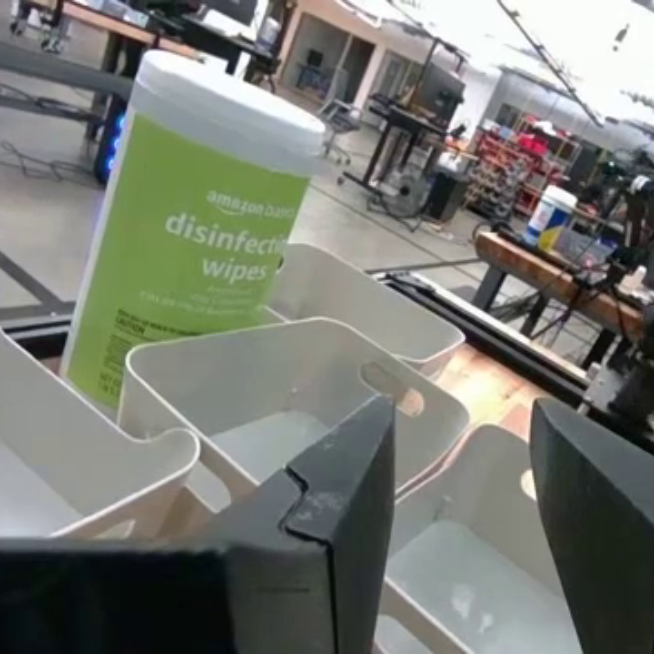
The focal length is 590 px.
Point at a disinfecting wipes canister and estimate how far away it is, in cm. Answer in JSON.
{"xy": [218, 142], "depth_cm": 29.6}
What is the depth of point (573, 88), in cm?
475.6
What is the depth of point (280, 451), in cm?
40.5
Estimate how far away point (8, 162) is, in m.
3.017
